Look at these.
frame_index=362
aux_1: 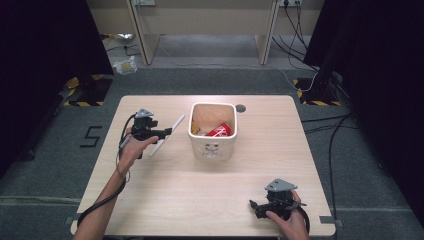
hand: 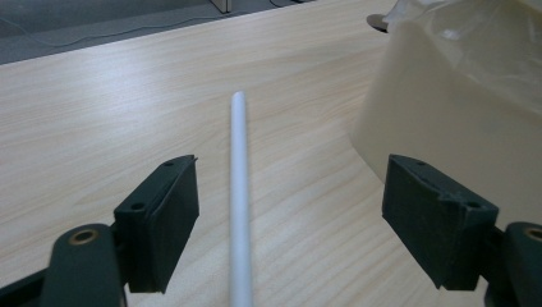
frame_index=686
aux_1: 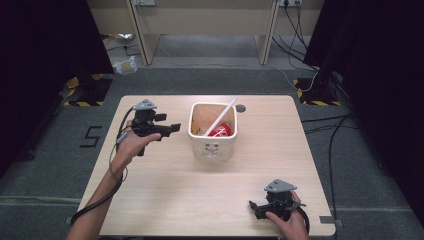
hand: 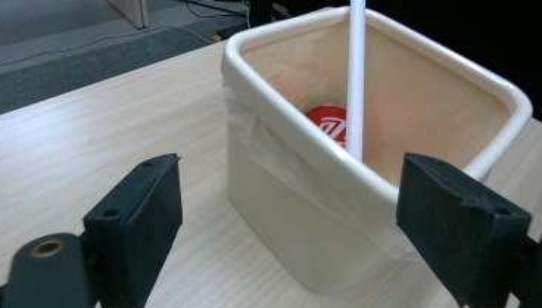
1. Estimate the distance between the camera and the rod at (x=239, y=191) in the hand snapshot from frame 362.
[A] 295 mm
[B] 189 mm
B
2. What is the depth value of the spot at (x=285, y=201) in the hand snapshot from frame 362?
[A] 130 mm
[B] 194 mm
B
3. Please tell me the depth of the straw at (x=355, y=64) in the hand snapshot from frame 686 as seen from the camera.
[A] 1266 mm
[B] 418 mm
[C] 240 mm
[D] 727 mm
C
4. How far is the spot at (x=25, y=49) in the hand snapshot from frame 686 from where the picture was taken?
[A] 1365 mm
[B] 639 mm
A
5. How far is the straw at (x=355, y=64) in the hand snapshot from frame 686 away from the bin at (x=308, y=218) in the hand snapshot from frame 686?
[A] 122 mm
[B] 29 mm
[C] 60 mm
A
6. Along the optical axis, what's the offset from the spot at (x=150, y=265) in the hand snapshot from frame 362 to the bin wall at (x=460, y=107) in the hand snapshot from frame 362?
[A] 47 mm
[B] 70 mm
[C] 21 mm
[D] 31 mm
B
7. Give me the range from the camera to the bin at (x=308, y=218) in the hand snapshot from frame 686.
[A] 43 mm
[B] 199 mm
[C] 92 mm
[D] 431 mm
B
